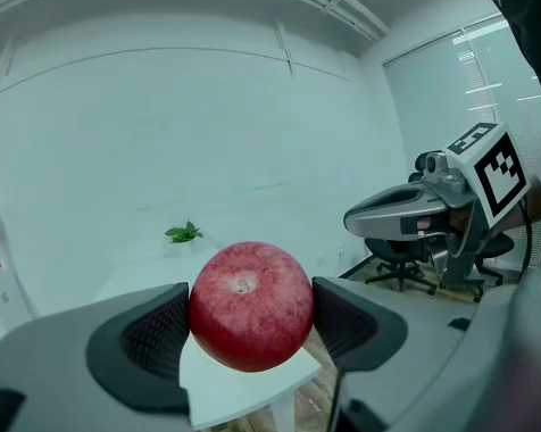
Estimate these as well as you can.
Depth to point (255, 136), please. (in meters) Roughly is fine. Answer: approx. 1.1m
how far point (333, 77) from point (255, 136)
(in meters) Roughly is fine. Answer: approx. 1.3m
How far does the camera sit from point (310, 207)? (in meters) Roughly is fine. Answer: approx. 1.4m
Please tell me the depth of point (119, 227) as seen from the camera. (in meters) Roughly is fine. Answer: approx. 0.8m
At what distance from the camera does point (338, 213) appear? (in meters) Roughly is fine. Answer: approx. 1.6m
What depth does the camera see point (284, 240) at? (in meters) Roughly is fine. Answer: approx. 1.3m
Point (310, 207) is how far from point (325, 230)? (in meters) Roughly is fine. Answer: approx. 0.3m
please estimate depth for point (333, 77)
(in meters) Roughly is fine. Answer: approx. 1.5m
